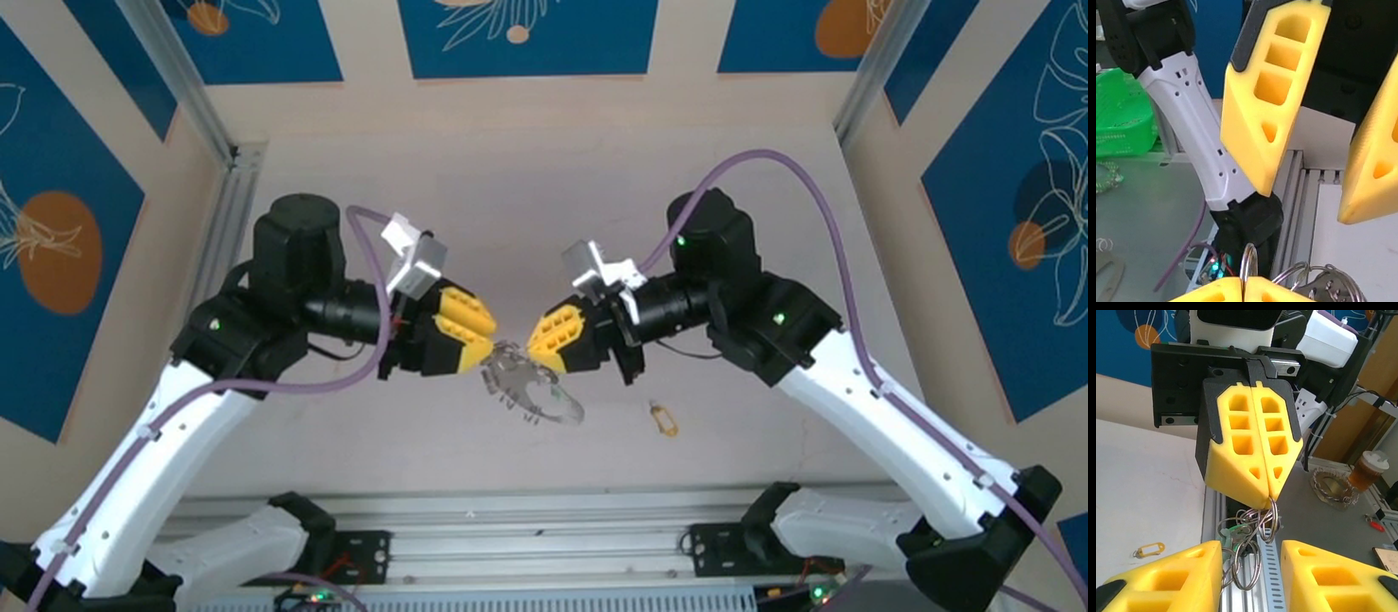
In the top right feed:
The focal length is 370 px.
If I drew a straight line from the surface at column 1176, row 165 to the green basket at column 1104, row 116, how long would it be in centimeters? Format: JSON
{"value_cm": 36.0}
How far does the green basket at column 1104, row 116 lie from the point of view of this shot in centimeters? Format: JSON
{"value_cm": 104.2}
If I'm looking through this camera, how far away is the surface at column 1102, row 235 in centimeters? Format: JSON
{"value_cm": 65.7}
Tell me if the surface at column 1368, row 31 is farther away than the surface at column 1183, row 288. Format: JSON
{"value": false}
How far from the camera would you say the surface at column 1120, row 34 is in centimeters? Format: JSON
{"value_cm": 39.1}
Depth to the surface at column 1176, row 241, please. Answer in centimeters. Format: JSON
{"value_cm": 62.2}
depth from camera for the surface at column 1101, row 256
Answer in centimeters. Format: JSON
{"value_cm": 61.1}
